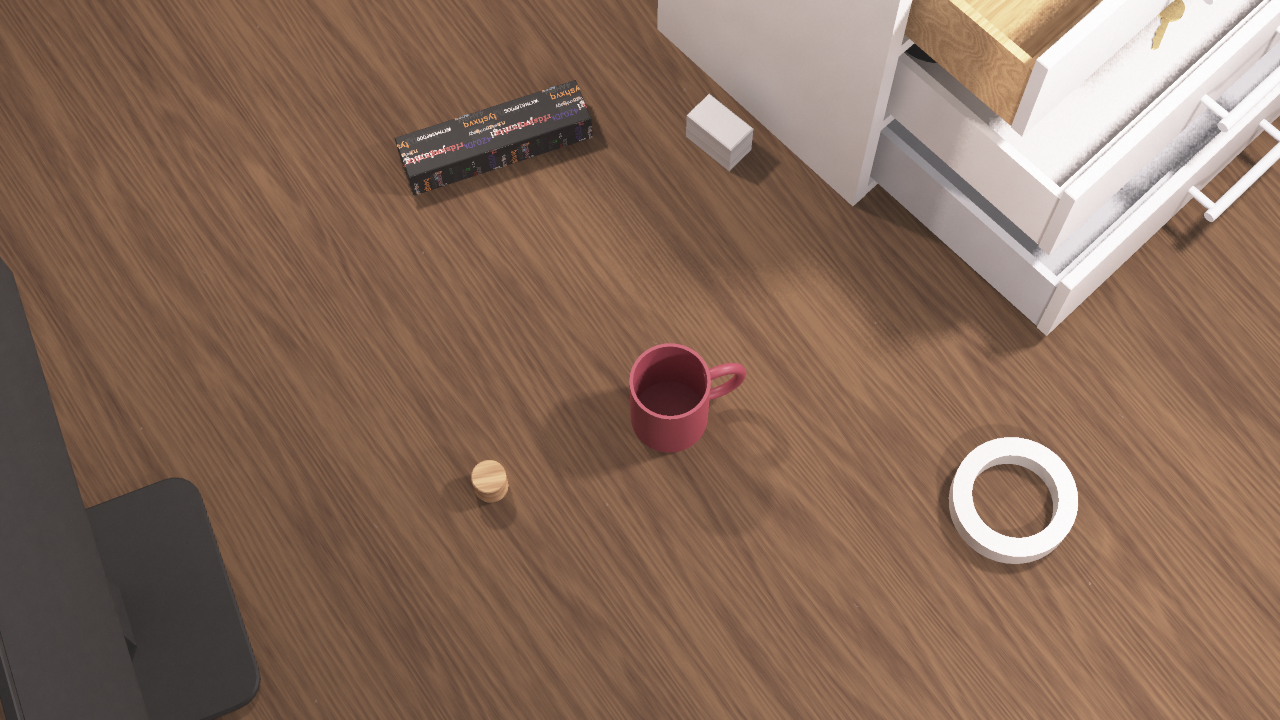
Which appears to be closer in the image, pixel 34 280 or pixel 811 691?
pixel 811 691

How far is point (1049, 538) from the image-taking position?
1.571 metres

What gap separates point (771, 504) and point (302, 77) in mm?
627

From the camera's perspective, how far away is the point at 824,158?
1.694 metres

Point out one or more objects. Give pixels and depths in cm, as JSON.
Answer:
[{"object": "cylinder", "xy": [489, 481], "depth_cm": 158.8}]

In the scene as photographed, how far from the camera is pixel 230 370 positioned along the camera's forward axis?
166.0cm

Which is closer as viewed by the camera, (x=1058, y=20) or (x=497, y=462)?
(x=1058, y=20)

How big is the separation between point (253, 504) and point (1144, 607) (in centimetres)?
79.0

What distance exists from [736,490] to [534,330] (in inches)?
9.48

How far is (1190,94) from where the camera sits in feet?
4.854

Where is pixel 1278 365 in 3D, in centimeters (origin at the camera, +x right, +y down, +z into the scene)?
(58.5, 0.5, 165.5)

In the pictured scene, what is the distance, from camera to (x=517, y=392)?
1.650 m

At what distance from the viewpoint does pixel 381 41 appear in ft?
5.868

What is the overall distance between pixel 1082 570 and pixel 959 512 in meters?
0.120

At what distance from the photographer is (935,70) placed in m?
1.606

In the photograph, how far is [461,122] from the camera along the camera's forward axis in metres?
1.710

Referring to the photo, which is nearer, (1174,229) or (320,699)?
(320,699)

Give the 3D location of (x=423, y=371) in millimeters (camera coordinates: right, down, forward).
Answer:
(-199, 11, 1658)
